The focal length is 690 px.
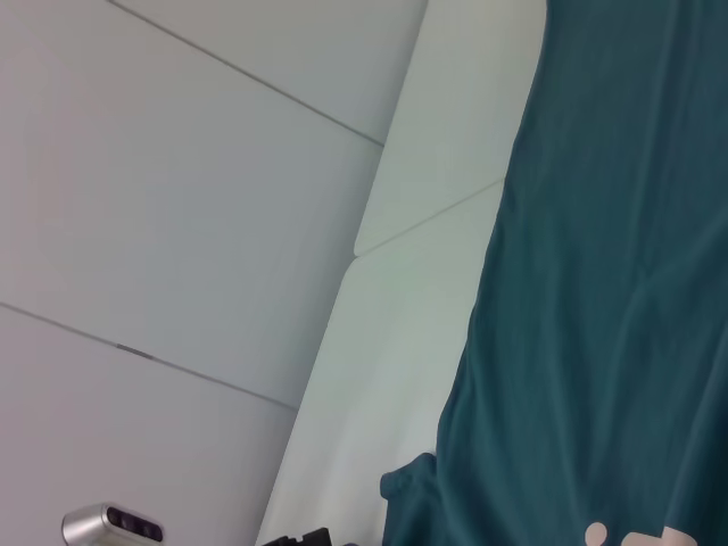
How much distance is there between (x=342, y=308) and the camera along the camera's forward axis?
0.849 metres

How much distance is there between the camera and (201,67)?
918mm

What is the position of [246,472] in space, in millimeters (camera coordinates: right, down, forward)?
(-155, 245, 863)

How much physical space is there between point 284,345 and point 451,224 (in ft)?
1.118

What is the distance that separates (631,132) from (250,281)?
1.844 ft

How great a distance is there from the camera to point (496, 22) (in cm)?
75.9

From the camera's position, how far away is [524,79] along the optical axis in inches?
25.19

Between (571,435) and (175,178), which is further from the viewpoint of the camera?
(175,178)

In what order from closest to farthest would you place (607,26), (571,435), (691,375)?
(691,375), (571,435), (607,26)

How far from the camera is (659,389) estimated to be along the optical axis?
1.140 ft

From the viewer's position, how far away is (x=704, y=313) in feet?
1.116

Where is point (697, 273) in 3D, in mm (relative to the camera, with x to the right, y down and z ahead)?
(166, -1, 354)

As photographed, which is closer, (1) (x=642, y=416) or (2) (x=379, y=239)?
(1) (x=642, y=416)

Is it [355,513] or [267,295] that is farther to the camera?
[267,295]

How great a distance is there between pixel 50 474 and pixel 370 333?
39.9 cm

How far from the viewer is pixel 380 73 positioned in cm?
101.5

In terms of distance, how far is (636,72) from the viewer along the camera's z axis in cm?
47.7

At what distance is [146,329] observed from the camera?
2.774 ft

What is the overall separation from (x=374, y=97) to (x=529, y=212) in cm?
53.5

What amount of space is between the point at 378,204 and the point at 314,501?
1.239ft

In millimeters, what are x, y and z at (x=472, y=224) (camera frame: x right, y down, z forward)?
(91, -46, 618)

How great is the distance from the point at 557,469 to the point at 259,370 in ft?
1.825

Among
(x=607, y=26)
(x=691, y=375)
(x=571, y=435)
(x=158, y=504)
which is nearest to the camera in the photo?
(x=691, y=375)
